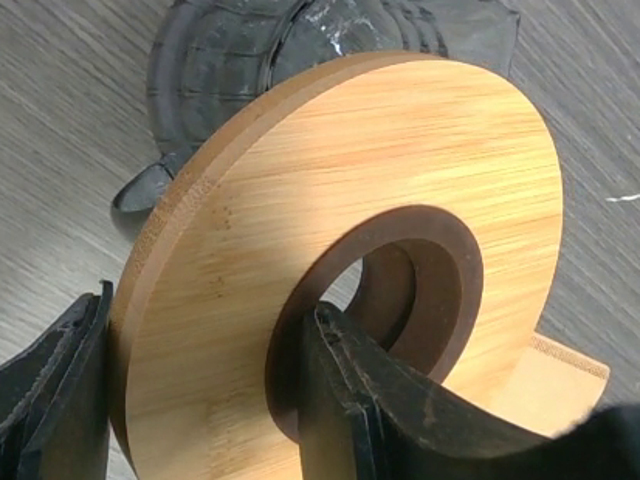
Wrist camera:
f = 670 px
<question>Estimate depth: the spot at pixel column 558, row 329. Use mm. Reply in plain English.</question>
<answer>From the viewpoint of this photo, the spot at pixel column 558, row 329 is 377 millimeters away.</answer>
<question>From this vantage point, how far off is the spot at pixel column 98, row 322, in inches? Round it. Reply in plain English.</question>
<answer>The range from the camera to the spot at pixel column 98, row 322 is 5 inches.</answer>
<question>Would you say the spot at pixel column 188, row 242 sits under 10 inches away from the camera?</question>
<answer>yes</answer>
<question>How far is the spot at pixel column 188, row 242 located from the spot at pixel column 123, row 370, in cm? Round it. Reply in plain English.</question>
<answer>From the spot at pixel column 188, row 242 to the spot at pixel column 123, row 370 it is 3 centimeters.</answer>
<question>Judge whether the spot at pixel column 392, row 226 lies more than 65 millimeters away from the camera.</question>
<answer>yes</answer>
